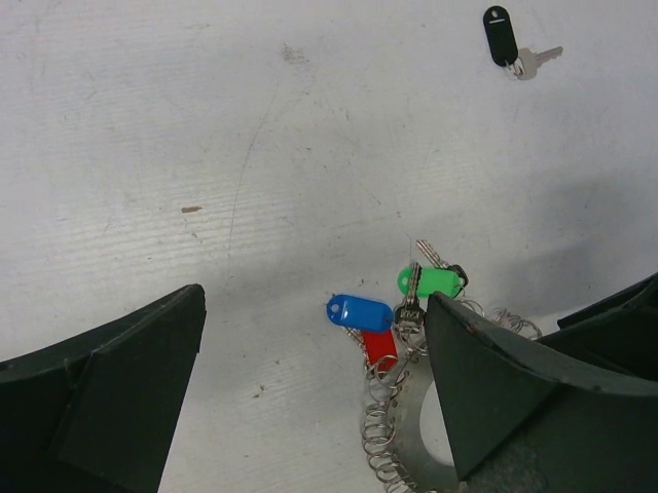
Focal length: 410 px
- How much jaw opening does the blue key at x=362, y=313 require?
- 22 millimeters
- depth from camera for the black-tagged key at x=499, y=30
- 323 millimeters
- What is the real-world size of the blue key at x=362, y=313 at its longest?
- 47 millimeters
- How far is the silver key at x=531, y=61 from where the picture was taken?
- 333 millimeters
